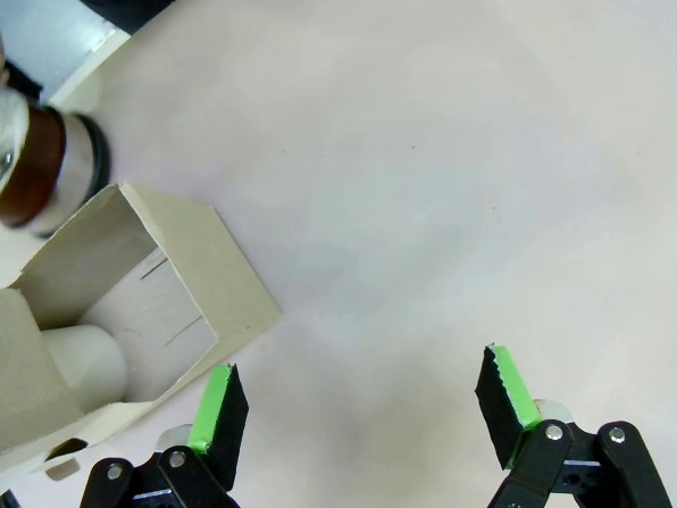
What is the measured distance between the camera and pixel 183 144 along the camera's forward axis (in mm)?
264

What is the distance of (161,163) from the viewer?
0.871ft

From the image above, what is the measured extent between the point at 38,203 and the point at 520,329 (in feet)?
1.02

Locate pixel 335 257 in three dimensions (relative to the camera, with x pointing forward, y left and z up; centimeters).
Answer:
(24.3, 0.2, -0.2)

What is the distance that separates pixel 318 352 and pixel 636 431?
185 millimetres

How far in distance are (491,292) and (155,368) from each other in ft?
0.73

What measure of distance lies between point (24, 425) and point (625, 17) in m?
0.44

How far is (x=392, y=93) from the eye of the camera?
245mm

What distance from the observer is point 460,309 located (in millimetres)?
229

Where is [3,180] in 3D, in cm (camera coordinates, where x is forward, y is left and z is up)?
(18.0, 19.4, 4.5)

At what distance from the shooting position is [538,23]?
23.3 centimetres

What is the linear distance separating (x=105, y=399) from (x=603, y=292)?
323 millimetres

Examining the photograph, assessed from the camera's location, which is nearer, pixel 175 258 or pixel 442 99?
pixel 175 258

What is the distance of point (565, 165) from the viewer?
0.23m

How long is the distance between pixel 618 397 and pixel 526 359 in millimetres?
74

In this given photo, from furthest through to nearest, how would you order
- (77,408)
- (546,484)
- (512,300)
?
(512,300)
(77,408)
(546,484)

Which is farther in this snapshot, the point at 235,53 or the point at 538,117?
the point at 235,53

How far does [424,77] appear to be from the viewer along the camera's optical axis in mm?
243

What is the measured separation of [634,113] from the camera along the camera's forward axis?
219 millimetres

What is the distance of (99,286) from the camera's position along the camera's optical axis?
0.25m

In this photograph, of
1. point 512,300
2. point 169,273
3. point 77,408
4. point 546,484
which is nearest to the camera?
point 546,484

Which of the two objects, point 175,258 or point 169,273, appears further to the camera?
point 169,273

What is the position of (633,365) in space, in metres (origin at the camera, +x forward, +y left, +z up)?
(0.208, -0.188, -0.069)
